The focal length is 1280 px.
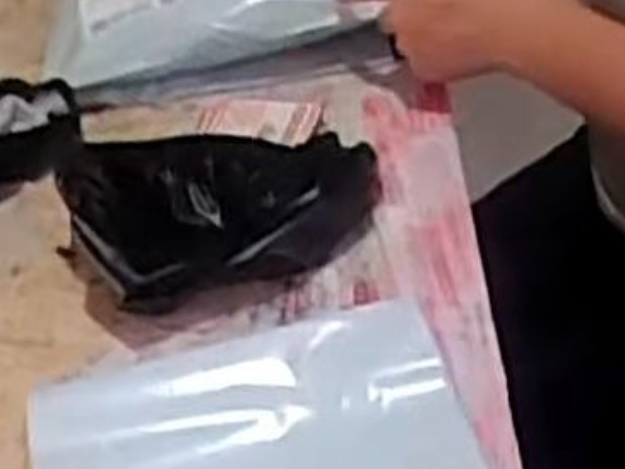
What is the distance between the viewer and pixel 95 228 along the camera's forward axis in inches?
27.74

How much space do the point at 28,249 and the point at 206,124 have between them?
0.504 feet

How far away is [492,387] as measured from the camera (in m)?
0.600

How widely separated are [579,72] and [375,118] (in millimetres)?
148

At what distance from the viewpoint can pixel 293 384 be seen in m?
0.619

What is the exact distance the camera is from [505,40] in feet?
2.493

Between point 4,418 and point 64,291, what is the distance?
0.109 metres

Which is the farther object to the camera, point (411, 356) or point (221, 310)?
point (221, 310)

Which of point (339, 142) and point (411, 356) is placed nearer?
point (411, 356)

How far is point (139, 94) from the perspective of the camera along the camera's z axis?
2.984 feet

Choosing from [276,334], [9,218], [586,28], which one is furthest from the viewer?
[9,218]

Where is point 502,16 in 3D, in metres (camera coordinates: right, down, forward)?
(0.111, -0.127, 0.747)

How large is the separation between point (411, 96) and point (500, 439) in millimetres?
348

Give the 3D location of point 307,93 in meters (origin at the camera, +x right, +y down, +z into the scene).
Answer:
(-0.003, -0.098, 0.902)

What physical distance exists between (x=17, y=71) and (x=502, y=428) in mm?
543

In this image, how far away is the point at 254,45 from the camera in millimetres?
905

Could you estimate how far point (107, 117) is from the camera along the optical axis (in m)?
0.894

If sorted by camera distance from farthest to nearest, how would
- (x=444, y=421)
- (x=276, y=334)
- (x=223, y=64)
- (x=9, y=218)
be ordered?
(x=223, y=64) → (x=9, y=218) → (x=276, y=334) → (x=444, y=421)

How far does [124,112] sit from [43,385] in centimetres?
29.1

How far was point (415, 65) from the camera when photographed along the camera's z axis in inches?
33.57

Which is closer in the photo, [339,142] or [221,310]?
[221,310]

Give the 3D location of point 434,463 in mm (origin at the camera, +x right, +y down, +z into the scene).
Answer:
(55, 103, 572)

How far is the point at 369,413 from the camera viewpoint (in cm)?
60.0
